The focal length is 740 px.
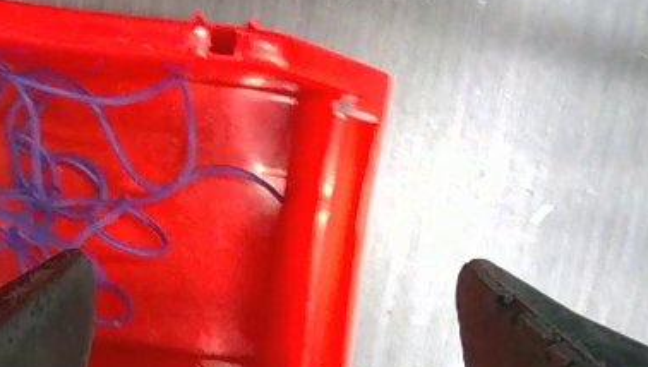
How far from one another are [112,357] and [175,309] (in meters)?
0.028

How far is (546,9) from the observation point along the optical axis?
283 mm

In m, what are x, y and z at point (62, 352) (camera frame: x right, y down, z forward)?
(-0.045, 0.029, 0.125)

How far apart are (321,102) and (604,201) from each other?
12.8cm

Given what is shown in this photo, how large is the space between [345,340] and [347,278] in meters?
0.021

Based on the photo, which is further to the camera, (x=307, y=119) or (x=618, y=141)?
(x=618, y=141)

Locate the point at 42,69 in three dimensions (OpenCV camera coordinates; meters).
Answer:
(-0.095, -0.038, 0.244)

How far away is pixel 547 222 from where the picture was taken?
291mm

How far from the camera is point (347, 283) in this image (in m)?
0.241

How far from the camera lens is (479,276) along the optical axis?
132 millimetres

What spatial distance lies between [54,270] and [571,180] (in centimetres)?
21.8

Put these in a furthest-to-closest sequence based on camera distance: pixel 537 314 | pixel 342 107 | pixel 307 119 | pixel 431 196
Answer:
pixel 431 196 > pixel 307 119 > pixel 342 107 > pixel 537 314

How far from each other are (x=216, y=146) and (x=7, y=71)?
2.97 inches

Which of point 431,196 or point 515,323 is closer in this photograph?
point 515,323

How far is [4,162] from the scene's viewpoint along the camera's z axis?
0.823 ft

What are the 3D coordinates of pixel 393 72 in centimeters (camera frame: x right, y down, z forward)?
(2.5, -4.1, 27.5)

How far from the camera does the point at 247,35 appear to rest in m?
0.190

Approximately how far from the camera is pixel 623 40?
28.9cm

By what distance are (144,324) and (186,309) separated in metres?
0.016

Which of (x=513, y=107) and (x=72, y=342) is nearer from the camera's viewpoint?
(x=72, y=342)

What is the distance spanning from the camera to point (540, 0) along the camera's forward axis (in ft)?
0.925

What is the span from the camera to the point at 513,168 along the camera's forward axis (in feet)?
0.941

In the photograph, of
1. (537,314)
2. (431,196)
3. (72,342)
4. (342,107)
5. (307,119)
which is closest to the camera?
(537,314)
